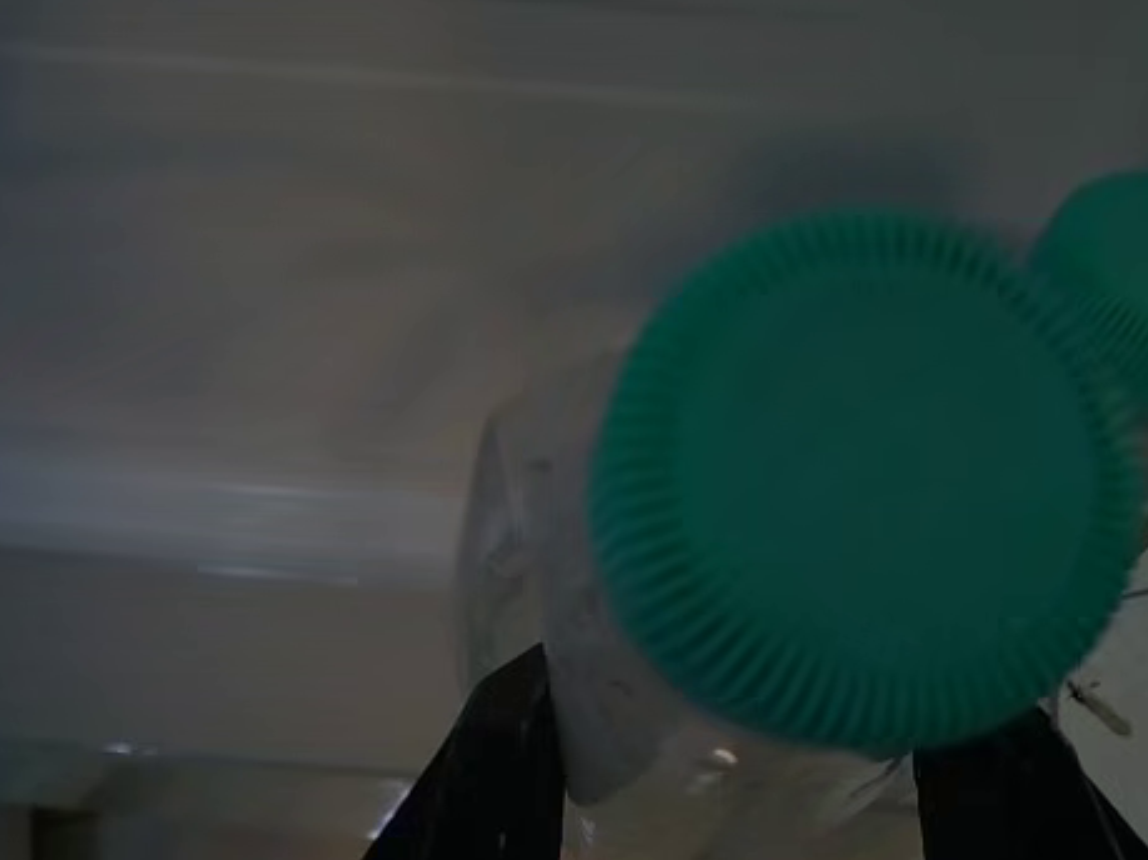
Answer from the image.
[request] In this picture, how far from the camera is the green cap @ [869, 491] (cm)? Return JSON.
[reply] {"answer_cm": 6.2}
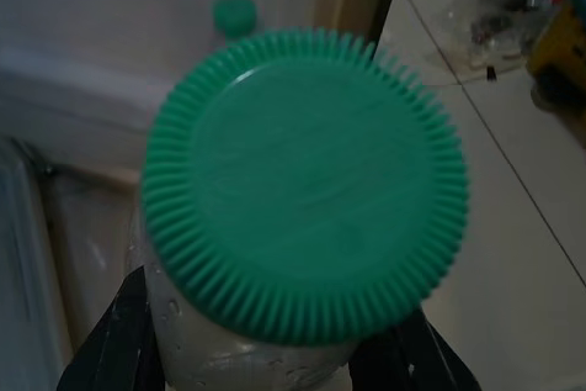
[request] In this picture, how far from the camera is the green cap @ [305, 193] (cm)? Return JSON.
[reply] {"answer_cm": 6.2}
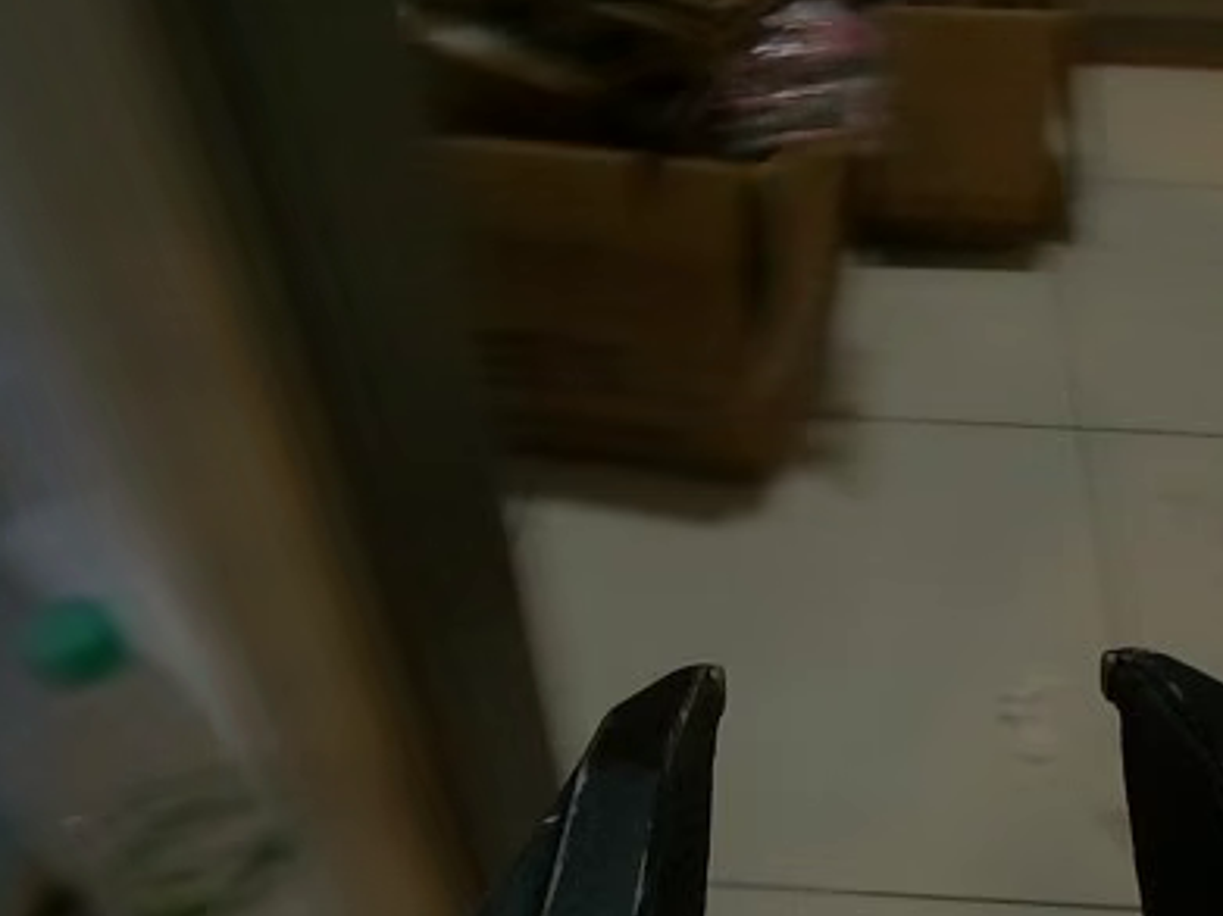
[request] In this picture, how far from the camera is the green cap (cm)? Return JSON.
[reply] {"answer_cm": 42.5}
